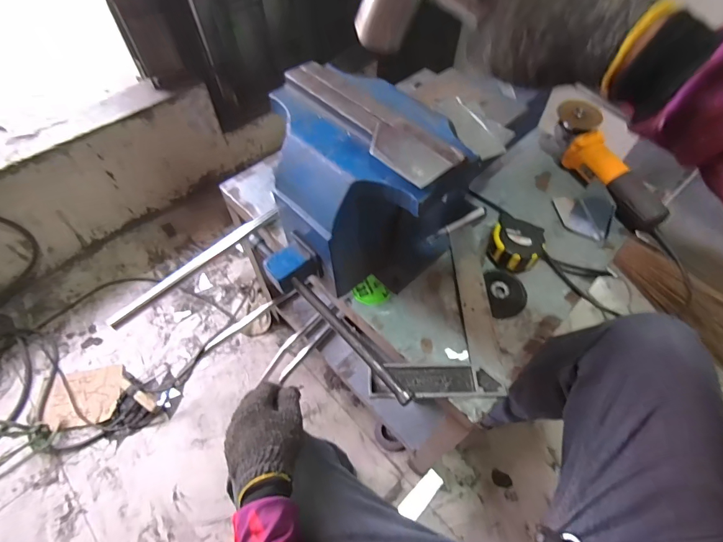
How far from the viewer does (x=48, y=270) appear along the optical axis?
122.7cm

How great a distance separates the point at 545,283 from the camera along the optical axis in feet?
2.036

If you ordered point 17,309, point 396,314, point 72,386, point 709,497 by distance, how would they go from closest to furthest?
point 709,497 < point 396,314 < point 72,386 < point 17,309

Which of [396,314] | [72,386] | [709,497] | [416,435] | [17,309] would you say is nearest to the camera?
[709,497]

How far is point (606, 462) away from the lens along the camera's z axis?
1.467ft

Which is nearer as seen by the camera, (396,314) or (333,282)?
(333,282)

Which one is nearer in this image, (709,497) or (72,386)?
(709,497)

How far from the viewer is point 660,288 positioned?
1.174 metres

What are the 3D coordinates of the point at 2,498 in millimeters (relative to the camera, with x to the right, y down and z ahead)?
(-842, 533, 902)

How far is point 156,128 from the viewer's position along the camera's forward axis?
3.931 feet

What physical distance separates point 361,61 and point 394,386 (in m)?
1.558

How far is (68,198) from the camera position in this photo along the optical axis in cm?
115.0

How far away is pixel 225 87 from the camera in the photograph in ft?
4.393

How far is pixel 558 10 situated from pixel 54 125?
53.29 inches

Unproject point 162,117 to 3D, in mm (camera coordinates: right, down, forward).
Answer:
(-619, -476, 1195)

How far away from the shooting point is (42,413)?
39.41 inches

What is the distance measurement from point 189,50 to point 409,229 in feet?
3.222

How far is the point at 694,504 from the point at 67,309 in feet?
4.819

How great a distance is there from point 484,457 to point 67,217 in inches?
54.57

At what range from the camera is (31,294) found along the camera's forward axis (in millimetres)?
1204

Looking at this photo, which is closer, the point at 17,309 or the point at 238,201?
the point at 238,201

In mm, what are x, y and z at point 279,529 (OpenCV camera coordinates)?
(-85, 266, 395)

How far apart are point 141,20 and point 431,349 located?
1140 mm
